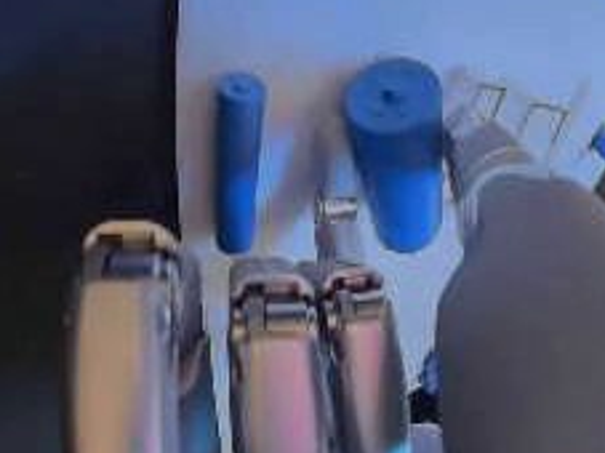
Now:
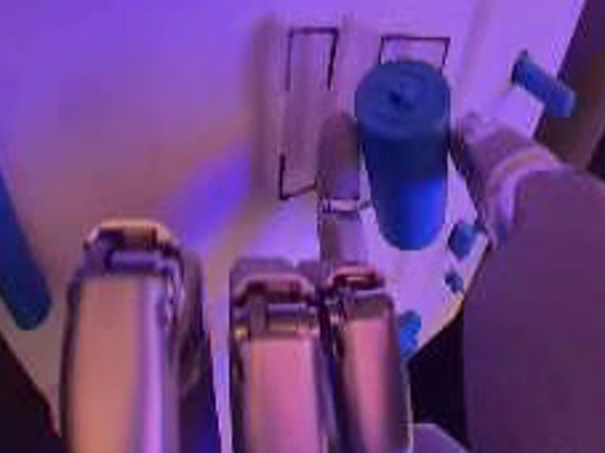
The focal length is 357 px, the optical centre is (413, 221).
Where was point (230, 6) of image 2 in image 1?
[440, 54]
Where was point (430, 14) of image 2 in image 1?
[550, 86]
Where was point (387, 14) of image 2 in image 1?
[526, 82]
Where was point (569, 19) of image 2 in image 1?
out of view
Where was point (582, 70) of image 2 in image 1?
out of view
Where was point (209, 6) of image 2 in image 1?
[428, 50]
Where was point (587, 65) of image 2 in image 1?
out of view
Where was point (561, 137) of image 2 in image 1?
out of view
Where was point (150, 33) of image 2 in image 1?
[388, 57]
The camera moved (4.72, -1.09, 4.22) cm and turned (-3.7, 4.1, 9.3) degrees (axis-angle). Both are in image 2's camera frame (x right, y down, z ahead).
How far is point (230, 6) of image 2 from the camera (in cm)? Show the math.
Same point in image 1: (440, 54)
Lens distortion: too large to triangulate
Estimated depth ≈ 9.3 cm
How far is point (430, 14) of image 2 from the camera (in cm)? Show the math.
Same point in image 1: (550, 86)
Lens distortion: too large to triangulate
Estimated depth ≈ 15.6 cm
